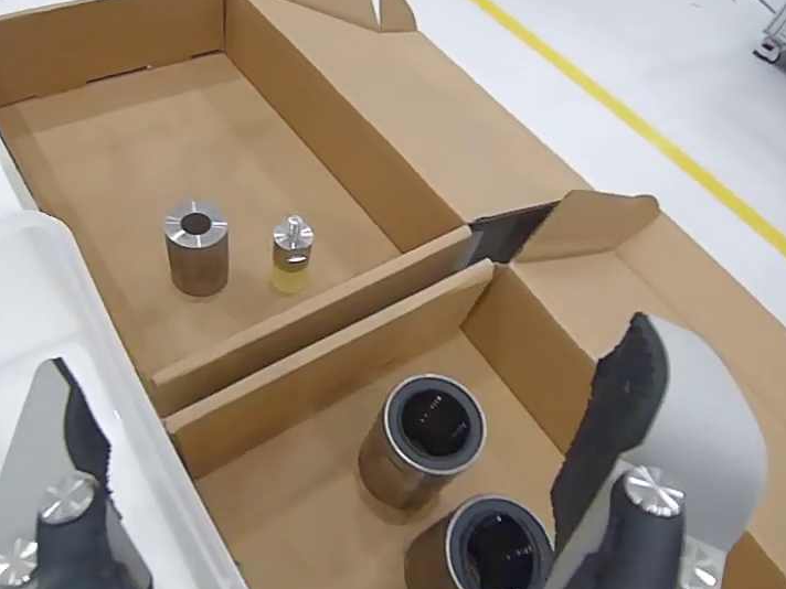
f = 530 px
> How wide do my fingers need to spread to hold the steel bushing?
Approximately 35 millimetres.
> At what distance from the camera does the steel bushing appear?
Approximately 314 millimetres.
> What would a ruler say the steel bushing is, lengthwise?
Approximately 60 millimetres.
